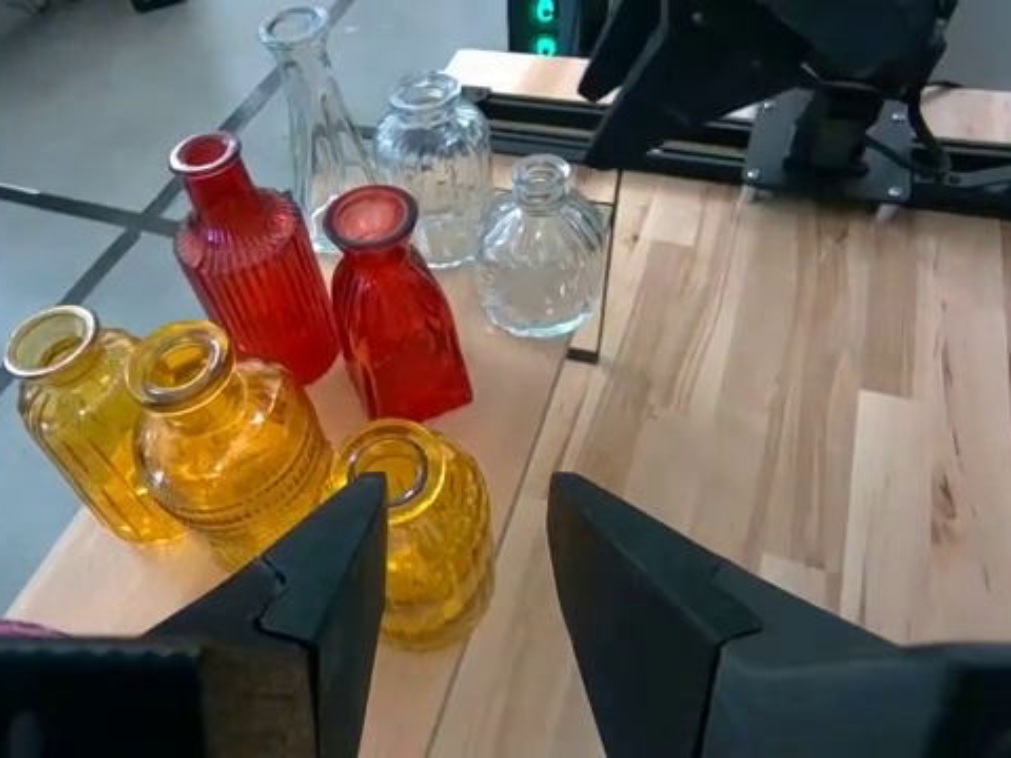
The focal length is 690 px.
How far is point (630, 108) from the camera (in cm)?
24.3
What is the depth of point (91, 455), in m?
0.254
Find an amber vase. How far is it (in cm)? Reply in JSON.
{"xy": [66, 356], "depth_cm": 24.2}
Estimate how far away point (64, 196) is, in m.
2.400
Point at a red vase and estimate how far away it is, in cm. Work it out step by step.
Position in the image: (245, 249)
Edge pixels: (190, 280), (308, 240)
Span in the image = sqrt((308 - 190)^2 + (280 - 240)^2) = 125 px
Actual span: about 5.4 cm
Distance from the camera = focal length * actual span / span in the image = 690 * 5.4 / 125 = 29.8 cm
